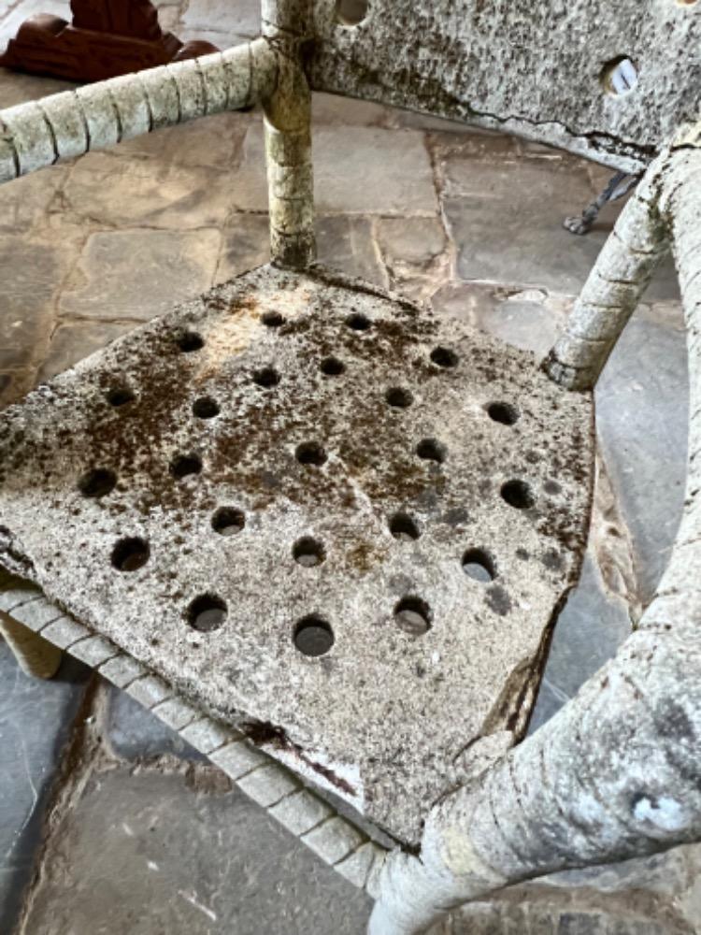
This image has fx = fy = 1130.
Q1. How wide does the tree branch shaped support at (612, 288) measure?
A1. 43 millimetres.

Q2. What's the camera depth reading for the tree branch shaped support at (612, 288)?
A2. 902 millimetres.

